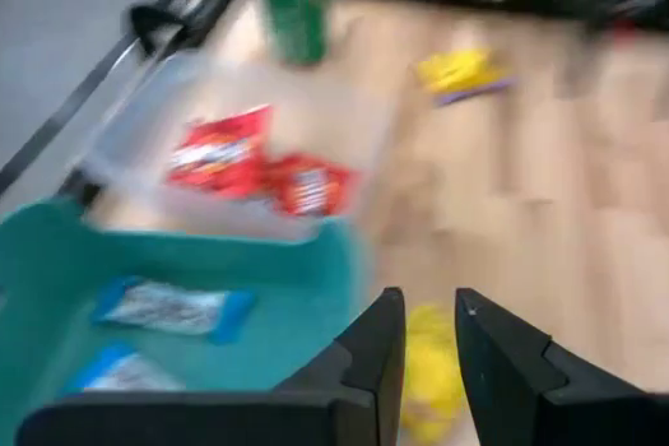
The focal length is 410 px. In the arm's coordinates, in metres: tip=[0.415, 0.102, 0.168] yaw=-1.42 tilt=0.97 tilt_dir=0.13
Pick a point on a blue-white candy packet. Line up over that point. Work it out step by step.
Blue-white candy packet: at (142, 303)
Going straight down, the gripper lands at: (402, 429)
Error right in the picture ≈ -0.168 m
Error up in the picture ≈ 0.068 m
Picture right, in the arm's axes = (cos(yaw), sin(yaw)) = (cos(-1.42), sin(-1.42)) = (0.150, -0.989)
Picture up, in the arm's axes = (-sin(yaw), cos(yaw)) = (0.989, 0.150)
Move = error right * picture right + error up * picture up = -0.168 * (0.150, -0.989) + 0.068 * (0.989, 0.150) = (0.042, 0.176) m
New position = tip + move = (0.415, 0.102) + (0.042, 0.176) = (0.457, 0.278) m
Length of the move = sqrt(0.042^2 + 0.176^2) = 0.181 m
Lined up before the move (within 0.02 m)? 0.181 >= 0.02, so no
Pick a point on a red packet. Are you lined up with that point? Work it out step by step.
Red packet: at (218, 158)
Going straight down, the gripper lands at: (402, 429)
Error right in the picture ≈ -0.133 m
Error up in the picture ≈ 0.168 m
Picture right, in the arm's axes = (cos(yaw), sin(yaw)) = (cos(-1.42), sin(-1.42)) = (0.150, -0.989)
Picture up, in the arm's axes = (-sin(yaw), cos(yaw)) = (0.989, 0.150)
Move = error right * picture right + error up * picture up = -0.133 * (0.150, -0.989) + 0.168 * (0.989, 0.150) = (0.146, 0.157) m
New position = tip + move = (0.415, 0.102) + (0.146, 0.157) = (0.561, 0.259) m
Length of the move = sqrt(0.146^2 + 0.157^2) = 0.214 m
Lined up (within 0.02 m)? 0.214 >= 0.02, so no
